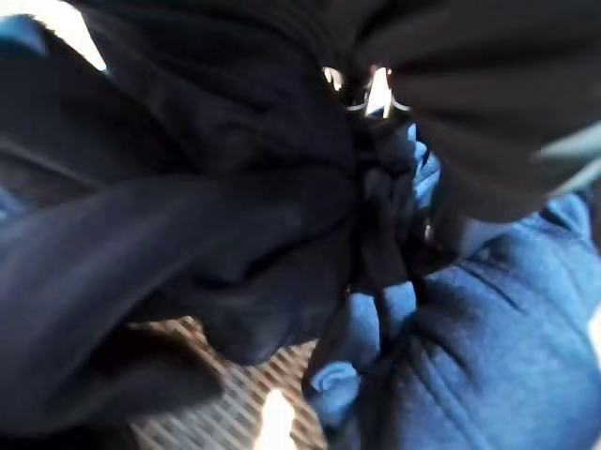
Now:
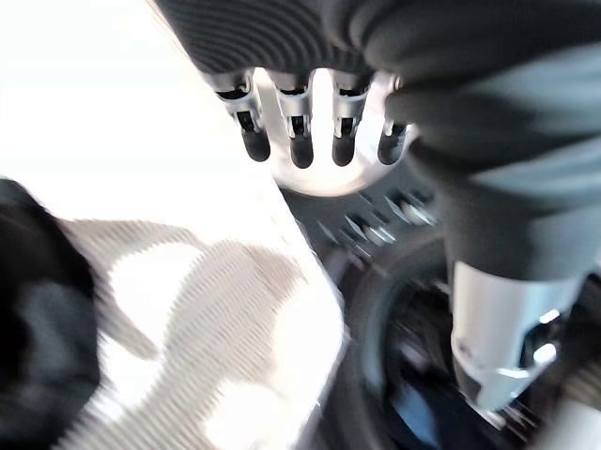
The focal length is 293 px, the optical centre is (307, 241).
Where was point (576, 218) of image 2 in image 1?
moved
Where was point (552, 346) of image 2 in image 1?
moved
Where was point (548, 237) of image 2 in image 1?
moved
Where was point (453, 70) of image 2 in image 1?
on the gripper
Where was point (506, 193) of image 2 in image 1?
on the gripper
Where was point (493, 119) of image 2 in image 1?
on the gripper
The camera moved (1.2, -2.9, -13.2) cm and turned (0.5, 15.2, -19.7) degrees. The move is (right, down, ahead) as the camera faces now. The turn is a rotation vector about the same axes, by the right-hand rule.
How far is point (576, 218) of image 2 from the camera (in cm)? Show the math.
Same point in image 1: it moved, so can't triangulate
Depth by eye ≈ 6.2 cm
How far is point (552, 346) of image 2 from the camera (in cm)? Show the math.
Same point in image 1: it moved, so can't triangulate
Depth by eye ≈ 8.7 cm
